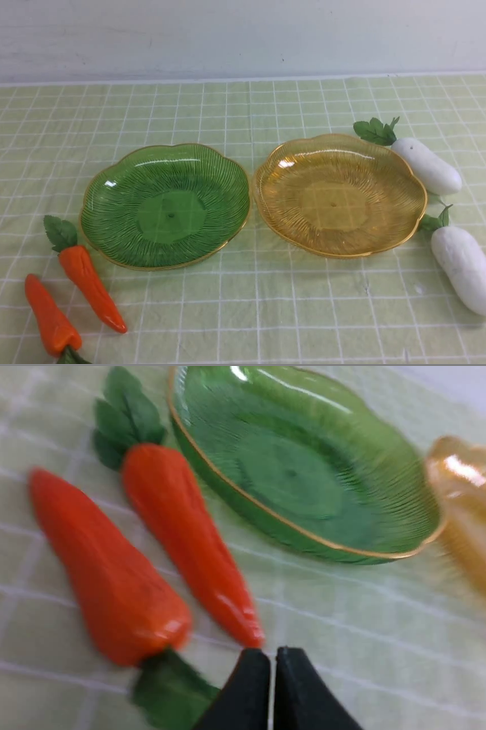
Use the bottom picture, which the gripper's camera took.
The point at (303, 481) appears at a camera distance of 42.6 cm.
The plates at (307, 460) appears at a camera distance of 45.4 cm.
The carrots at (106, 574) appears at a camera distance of 23.1 cm.
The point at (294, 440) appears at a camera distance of 46.6 cm.
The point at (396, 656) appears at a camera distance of 33.8 cm.
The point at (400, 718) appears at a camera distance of 30.4 cm.
